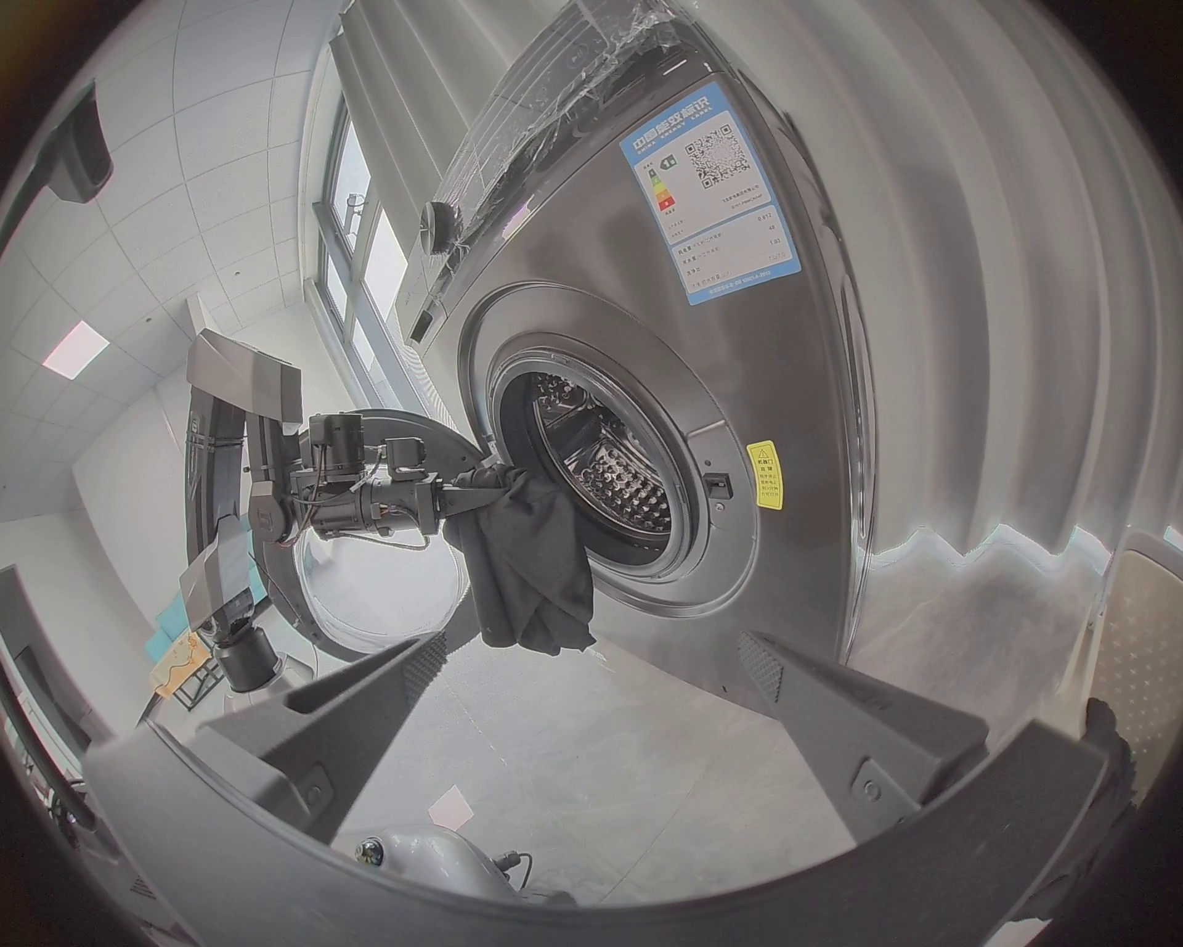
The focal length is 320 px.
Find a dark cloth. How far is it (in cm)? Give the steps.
Location: (519, 544)
Endpoints: (469, 577), (582, 544)
Size in the image = sqrt((582 - 469)**2 + (577 - 544)**2) = 118 px
Real size ~ 13.1 cm
Distance from the camera = focal length * real size / size in the image = 320 * 13.1 / 118 = 35.5 cm
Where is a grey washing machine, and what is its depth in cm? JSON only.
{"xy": [626, 301], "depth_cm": 20.1}
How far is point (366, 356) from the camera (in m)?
2.858
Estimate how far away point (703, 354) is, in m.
0.187
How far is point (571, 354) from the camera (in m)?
0.278
